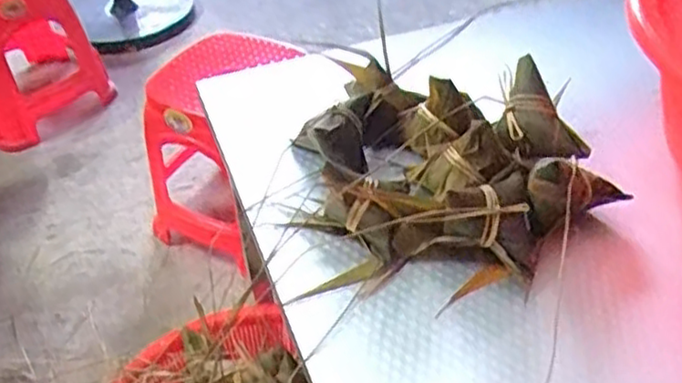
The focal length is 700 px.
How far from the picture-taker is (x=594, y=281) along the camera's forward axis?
584mm

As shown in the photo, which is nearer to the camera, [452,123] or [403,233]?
[403,233]

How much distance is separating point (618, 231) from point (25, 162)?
1418 millimetres

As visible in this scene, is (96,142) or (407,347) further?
(96,142)

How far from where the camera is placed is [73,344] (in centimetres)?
120.4

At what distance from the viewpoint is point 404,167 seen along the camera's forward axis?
2.292 feet

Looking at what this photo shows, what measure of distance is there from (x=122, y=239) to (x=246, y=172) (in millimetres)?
522

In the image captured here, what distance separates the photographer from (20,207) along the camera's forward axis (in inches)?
57.82

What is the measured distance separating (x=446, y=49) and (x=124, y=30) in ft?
5.50

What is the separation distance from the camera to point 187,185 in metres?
1.53

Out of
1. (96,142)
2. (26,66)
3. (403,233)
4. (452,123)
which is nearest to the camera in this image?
(403,233)

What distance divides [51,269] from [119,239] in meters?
0.14

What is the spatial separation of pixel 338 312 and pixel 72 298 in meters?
0.92

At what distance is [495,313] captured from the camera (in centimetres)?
57.6

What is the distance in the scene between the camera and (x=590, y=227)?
615 millimetres

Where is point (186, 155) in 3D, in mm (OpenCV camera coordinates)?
(-322, -75, 1461)

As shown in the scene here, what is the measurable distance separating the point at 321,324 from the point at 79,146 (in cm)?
118.6

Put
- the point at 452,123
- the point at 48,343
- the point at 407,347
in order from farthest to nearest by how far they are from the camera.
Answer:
the point at 48,343 > the point at 452,123 > the point at 407,347

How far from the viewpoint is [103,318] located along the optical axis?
4.092 feet

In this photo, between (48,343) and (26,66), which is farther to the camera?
(26,66)

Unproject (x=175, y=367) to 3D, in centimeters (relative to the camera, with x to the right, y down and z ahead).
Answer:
(-24.0, 25.6, 101.8)

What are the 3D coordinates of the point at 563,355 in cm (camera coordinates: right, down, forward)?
(16.9, 12.4, 53.3)

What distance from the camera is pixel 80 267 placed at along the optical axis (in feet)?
4.58
